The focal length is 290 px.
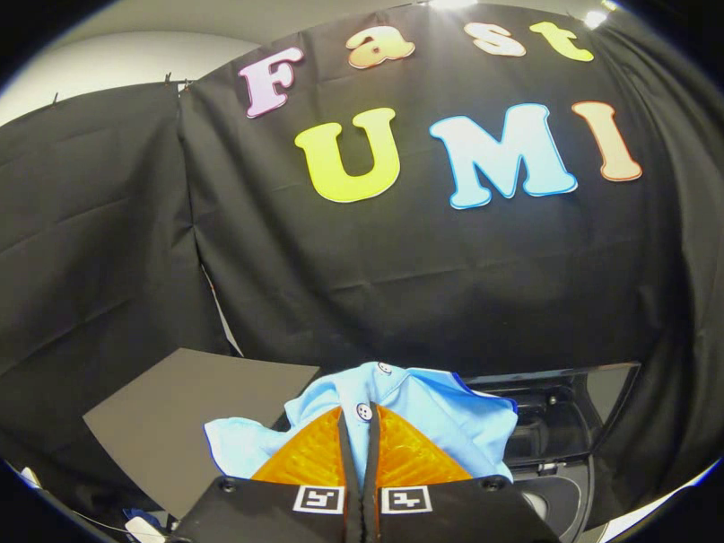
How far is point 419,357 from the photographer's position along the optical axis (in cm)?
90.1

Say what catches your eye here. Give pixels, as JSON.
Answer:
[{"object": "shirt", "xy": [412, 404]}, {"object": "washing machine", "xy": [555, 440]}]

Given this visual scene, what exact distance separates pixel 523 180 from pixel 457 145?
20.7 centimetres

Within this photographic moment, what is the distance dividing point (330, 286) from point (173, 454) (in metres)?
0.772

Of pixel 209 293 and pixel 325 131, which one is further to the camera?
pixel 209 293

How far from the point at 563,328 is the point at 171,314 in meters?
1.273

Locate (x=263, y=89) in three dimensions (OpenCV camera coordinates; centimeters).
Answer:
(-36.4, -78.1, 84.0)

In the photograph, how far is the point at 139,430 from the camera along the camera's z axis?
0.241 m

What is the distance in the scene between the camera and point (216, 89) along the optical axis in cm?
86.5

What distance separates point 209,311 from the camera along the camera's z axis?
3.228ft

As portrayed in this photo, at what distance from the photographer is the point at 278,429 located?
0.264 metres

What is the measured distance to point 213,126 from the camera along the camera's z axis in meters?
0.904

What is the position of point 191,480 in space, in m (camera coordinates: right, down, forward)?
(-0.167, 0.225, 0.172)

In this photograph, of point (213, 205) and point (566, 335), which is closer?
point (566, 335)

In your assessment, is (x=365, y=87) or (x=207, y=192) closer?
(x=365, y=87)

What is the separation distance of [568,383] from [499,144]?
0.693 metres

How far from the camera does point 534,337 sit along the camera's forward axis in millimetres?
752

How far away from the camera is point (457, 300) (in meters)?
0.812
